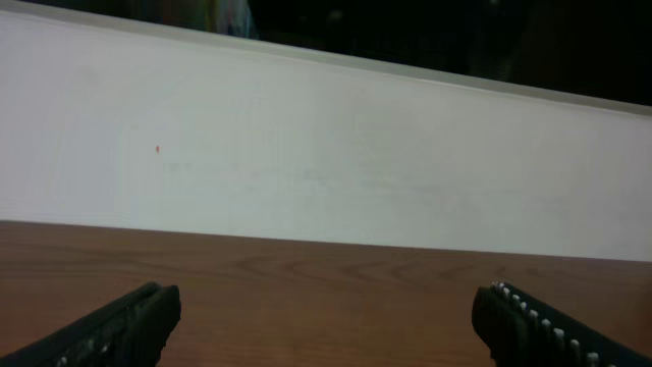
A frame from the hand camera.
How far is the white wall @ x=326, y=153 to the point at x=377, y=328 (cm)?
31.9 cm
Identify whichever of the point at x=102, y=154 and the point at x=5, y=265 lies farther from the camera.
the point at x=102, y=154
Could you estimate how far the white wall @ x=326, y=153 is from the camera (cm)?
63.6 cm
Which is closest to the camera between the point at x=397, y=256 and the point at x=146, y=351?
the point at x=146, y=351
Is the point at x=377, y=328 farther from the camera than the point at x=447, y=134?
no
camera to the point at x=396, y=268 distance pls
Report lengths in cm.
65.5 cm
